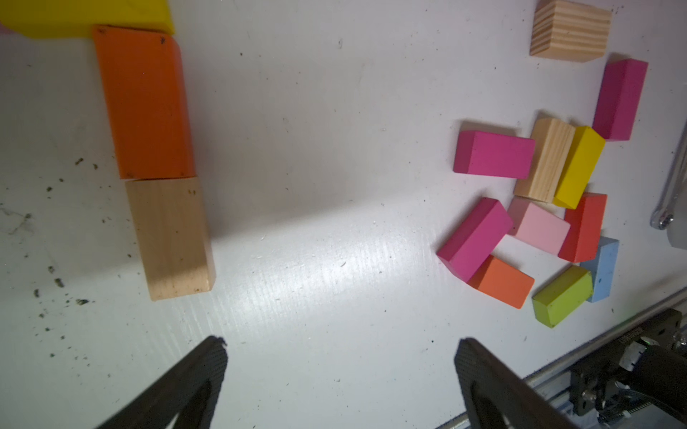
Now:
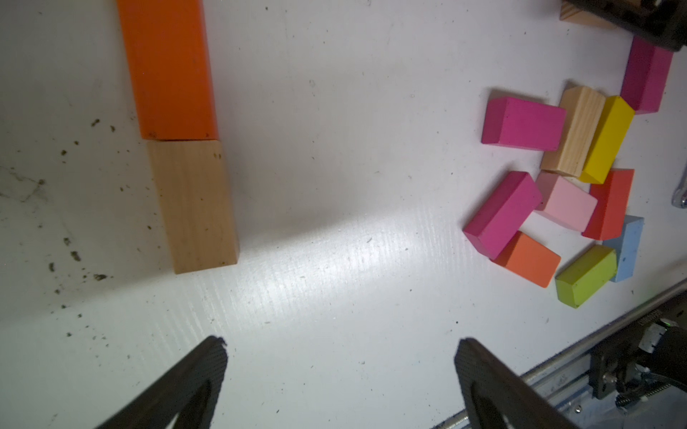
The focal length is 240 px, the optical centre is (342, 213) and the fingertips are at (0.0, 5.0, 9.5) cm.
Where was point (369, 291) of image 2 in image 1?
[343, 312]
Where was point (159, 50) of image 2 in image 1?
[136, 99]
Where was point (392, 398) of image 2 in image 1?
[368, 414]
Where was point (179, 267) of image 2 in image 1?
[155, 294]
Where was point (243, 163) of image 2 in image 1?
[219, 195]
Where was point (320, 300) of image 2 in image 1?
[295, 321]
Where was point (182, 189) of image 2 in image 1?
[158, 223]
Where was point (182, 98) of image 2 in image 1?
[158, 141]
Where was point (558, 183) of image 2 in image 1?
[529, 209]
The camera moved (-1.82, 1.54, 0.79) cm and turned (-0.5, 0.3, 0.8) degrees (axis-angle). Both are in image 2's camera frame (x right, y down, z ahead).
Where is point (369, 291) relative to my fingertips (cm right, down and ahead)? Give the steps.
Same point in image 1: (343, 312)
Lens distortion: small
With the camera's turn undone = (343, 312) rotated by (0.5, -0.3, -0.8) degrees = (343, 310)
Parallax in x = 343 - 369 = -26 px
Pixels from centre = 343 - 342 = 1 px
Depth = (focal length * move right - pixels from centre * move ahead) / parallax = (240 * (-1.82) - 1 * 0.79) / (-26) = (-436.8 - 0.79) / (-26) = -437.59 / (-26) = 16.8 cm
Right of the camera ≈ 1.9 cm
Down from the camera ≈ 5.2 cm
From the fingertips = (right, down, depth) - fingertips = (1.9, 5.2, 16.8) - (0.0, 5.0, 9.5) = (1.9, 0.2, 7.3) cm
Would closing now pinch that exact spot? no
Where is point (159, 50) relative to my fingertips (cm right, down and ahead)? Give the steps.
Same point in image 1: (136, 99)
Lens distortion: small
With the camera's turn undone = (136, 99) rotated by (0.5, -0.3, -0.8) degrees = (131, 99)
Parallax in y = 99 - 50 = 49 px
Pixels from centre = 99 - 213 = -114 px
Depth = (focal length * move down - pixels from centre * move ahead) / parallax = (240 * 1.54 - (-114) * 0.79) / 49 = (369.6 - (-90.06)) / 49 = 459.66 / 49 = 9.4 cm
Right of the camera ≈ -7.2 cm
Down from the camera ≈ -6.0 cm
From the fingertips = (right, down, depth) - fingertips = (-7.2, -6.0, 9.4) - (0.0, 5.0, 9.5) = (-7.2, -11.0, -0.1) cm
Would closing now pinch that exact spot? no
